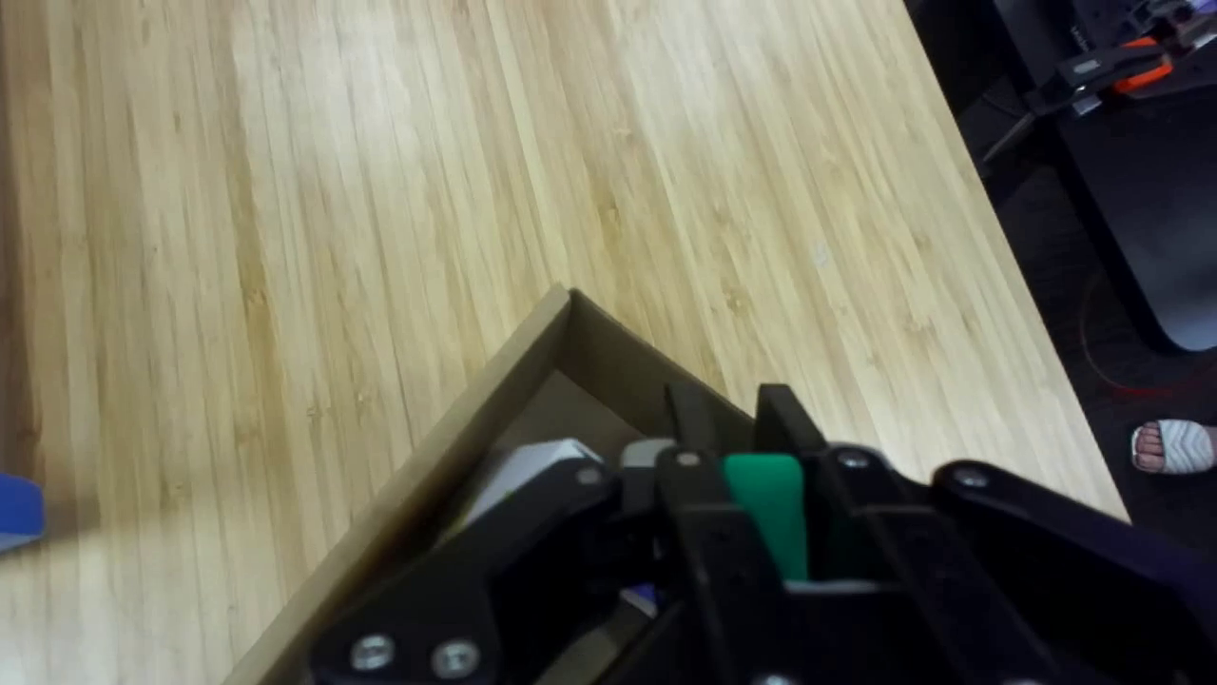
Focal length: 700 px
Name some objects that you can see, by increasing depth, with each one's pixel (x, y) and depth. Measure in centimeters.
1. cardboard box: [569, 369]; 24.4 cm
2. orange and black clamp: [1137, 64]; 43.6 cm
3. white striped sandal: [1162, 446]; 123.1 cm

